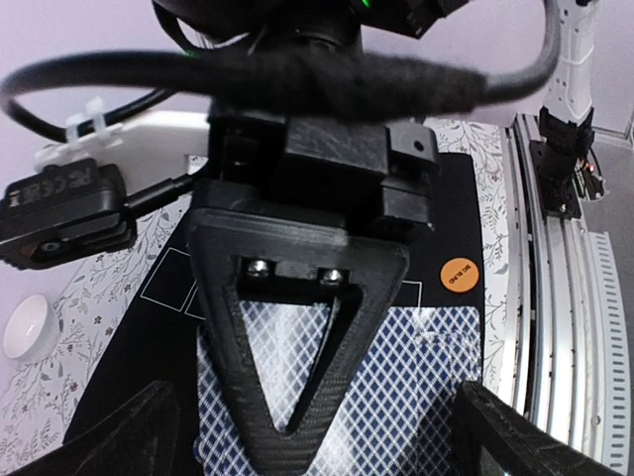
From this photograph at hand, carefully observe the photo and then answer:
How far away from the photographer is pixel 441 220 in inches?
18.01

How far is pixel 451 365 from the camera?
10.1 cm

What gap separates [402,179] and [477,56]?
659 mm

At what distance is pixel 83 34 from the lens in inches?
17.70

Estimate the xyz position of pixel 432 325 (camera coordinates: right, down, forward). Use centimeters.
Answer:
(4.0, 3.1, 10.7)

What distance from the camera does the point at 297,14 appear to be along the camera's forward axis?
0.415ft

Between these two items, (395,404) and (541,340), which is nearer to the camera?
(395,404)

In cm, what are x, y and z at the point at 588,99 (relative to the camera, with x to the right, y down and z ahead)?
(36.1, -17.6, 31.8)

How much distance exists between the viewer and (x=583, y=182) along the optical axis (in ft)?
1.47

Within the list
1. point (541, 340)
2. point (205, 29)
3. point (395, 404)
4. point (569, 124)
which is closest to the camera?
point (395, 404)

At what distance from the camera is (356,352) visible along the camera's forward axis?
0.313 feet

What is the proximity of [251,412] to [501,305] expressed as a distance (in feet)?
1.21

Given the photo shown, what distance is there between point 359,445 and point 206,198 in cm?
8.7

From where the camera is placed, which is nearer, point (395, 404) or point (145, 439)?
point (145, 439)

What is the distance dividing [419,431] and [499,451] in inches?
1.27

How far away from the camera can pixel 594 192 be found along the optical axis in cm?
43.5

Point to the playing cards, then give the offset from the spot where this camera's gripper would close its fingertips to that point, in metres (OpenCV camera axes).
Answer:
(416, 397), offset (0.033, 0.001, 0.004)

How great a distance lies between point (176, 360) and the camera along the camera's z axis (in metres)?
0.38
